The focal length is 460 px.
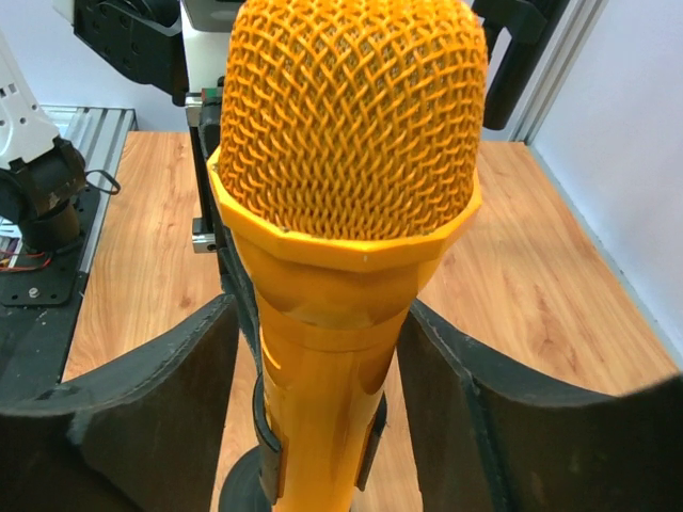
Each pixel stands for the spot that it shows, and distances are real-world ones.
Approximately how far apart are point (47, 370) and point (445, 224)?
0.496 meters

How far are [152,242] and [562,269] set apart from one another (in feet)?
1.852

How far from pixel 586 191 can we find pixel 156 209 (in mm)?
671

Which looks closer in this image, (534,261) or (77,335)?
(77,335)

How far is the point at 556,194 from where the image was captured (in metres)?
0.775

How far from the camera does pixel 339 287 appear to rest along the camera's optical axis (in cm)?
8.4

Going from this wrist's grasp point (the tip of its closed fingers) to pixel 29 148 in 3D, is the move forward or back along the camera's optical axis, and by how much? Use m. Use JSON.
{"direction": "forward", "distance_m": 0.280}

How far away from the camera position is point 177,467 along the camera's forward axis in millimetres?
86

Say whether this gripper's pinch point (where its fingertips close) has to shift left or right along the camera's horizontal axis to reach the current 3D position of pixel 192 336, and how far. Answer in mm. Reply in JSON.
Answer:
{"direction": "left", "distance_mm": 21}

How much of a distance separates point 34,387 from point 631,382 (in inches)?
25.58

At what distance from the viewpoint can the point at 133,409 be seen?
0.066 meters

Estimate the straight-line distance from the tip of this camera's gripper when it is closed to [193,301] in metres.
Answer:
0.415

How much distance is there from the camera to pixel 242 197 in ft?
0.257

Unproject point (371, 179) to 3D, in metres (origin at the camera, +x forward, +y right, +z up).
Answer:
(0.073, 0.005, 0.012)

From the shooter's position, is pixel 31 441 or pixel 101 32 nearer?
pixel 31 441

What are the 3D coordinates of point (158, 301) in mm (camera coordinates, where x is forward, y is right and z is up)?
(522, -213, -53)

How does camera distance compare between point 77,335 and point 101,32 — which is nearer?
point 101,32

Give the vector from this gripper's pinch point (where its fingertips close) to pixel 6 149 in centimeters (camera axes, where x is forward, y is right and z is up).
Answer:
(26.2, -30.1, 11.7)

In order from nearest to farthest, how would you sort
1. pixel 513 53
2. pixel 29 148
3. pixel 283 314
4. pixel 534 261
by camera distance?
pixel 283 314
pixel 29 148
pixel 513 53
pixel 534 261

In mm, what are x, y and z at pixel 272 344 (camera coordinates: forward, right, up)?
(105, -16, -20)

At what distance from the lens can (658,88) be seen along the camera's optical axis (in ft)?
2.076

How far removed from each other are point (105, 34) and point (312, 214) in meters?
0.239

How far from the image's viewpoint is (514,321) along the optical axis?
0.584 m

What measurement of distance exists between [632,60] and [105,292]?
784 millimetres

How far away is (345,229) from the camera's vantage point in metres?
0.077

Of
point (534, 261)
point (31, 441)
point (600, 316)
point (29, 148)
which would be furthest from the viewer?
point (534, 261)

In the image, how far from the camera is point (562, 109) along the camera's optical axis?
81.8 cm
